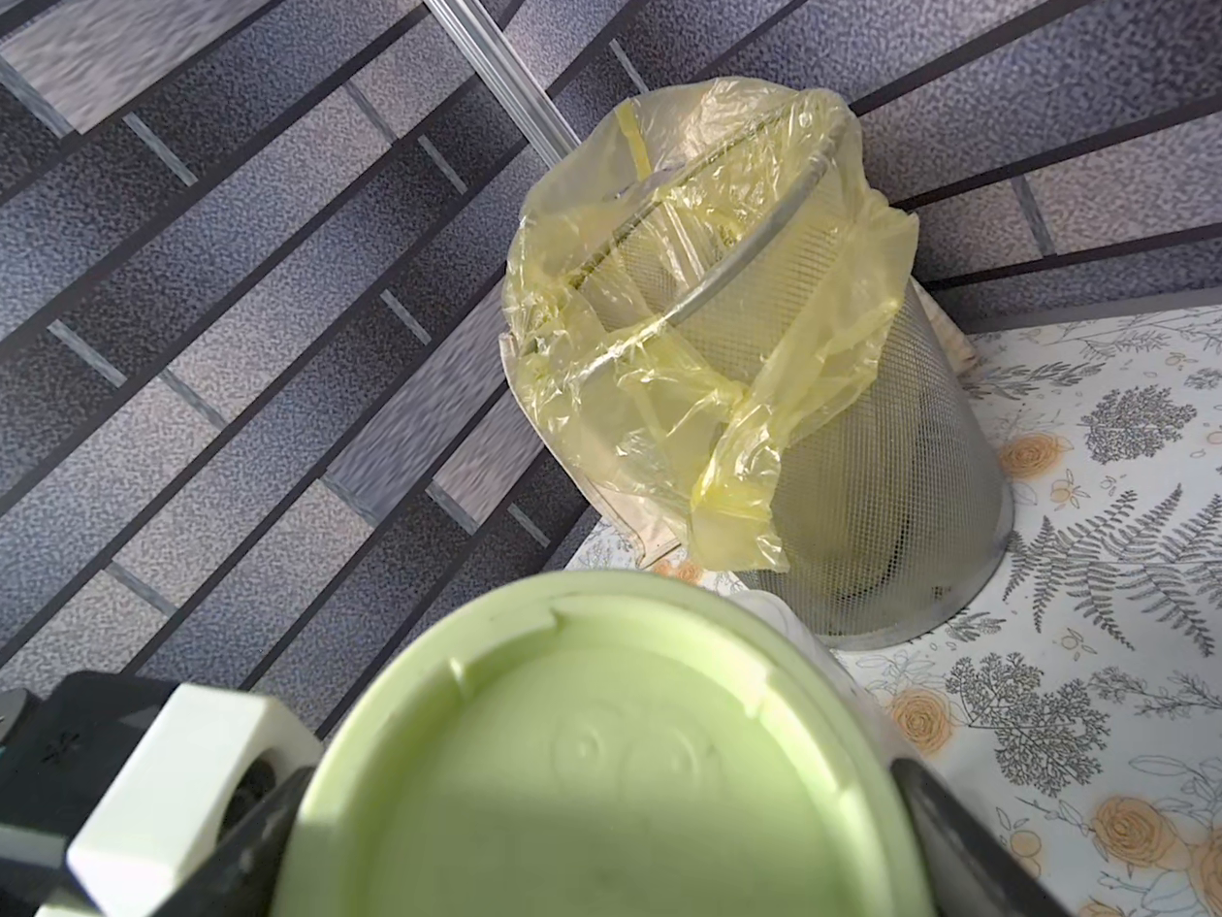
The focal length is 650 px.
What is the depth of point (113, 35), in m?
0.592
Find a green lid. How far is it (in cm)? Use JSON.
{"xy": [603, 813], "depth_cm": 8.5}
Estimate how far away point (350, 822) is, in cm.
8.2
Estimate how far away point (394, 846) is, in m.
0.084
